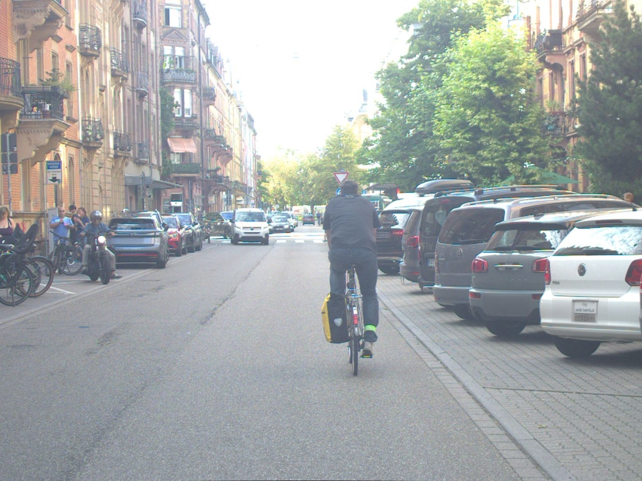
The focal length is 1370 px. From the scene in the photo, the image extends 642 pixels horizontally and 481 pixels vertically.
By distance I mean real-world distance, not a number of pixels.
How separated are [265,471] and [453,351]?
7.19 metres

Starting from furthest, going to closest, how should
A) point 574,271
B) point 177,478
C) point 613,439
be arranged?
1. point 574,271
2. point 613,439
3. point 177,478

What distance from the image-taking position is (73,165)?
140 feet

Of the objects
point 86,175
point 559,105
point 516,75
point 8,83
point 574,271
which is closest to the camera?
point 574,271

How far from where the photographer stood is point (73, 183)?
42.7 meters

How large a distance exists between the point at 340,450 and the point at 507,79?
46.8m

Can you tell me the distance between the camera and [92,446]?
29.6ft

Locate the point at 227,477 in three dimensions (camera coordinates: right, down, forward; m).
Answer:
(-0.54, 1.36, 7.96)

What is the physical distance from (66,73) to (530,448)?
34596mm

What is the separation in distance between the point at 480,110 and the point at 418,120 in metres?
12.0

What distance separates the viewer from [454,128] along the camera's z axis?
185 feet

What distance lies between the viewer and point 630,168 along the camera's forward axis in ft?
120

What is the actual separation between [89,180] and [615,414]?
42.3 m

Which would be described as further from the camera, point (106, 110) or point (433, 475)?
point (106, 110)

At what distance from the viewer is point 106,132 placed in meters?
54.9

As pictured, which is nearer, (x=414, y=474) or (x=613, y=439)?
(x=414, y=474)

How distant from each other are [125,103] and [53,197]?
19.0m

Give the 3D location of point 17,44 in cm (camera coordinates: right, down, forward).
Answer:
(-846, -543, 3814)

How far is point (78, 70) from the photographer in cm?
4911

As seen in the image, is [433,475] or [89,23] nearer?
[433,475]

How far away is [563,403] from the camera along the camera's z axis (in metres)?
10.7

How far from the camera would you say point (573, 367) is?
12956 millimetres

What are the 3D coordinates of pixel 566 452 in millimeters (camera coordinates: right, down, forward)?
(1548, 1331, 8700)
